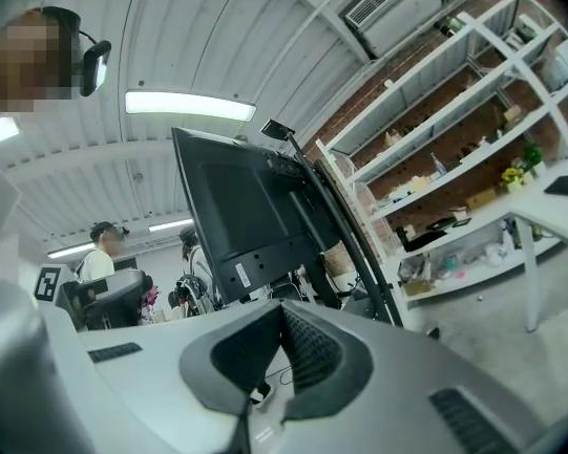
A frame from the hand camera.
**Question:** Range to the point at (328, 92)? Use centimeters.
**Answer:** The depth is 191.4 centimeters.

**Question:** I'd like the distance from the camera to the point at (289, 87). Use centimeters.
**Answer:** Somewhere near 165.9 centimeters.

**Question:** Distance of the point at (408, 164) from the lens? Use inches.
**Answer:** Close to 57.8 inches.

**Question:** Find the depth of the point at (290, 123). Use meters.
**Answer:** 2.331 meters from the camera.

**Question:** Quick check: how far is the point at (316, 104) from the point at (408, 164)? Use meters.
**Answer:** Close to 1.642 meters.

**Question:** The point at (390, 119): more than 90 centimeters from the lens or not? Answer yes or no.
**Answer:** Yes

